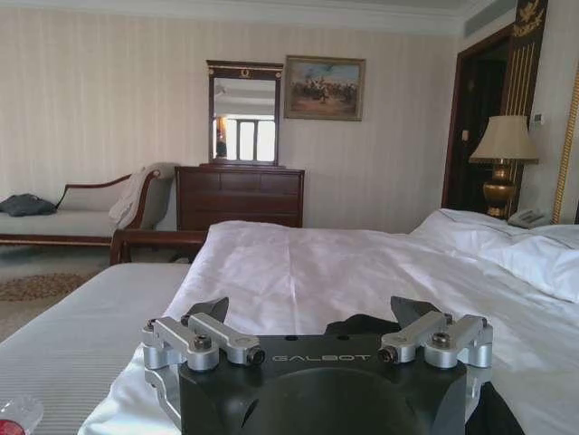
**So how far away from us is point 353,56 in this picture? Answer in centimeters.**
Approximately 354.5 cm.

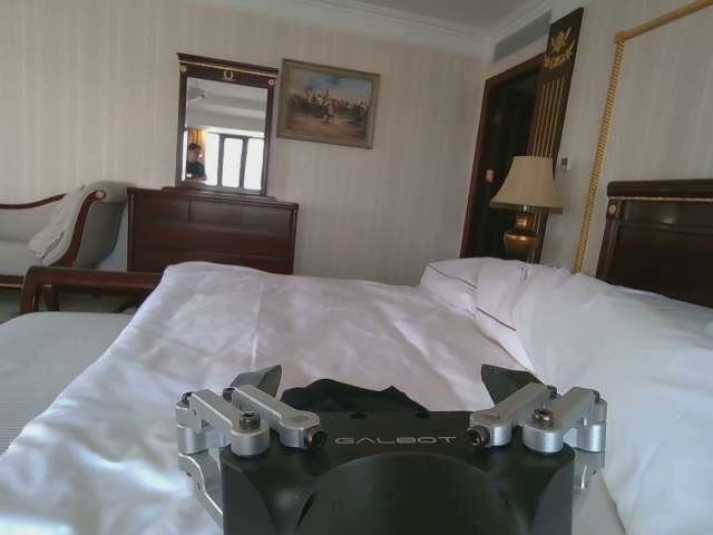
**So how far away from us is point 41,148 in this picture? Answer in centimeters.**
Approximately 319.5 cm.

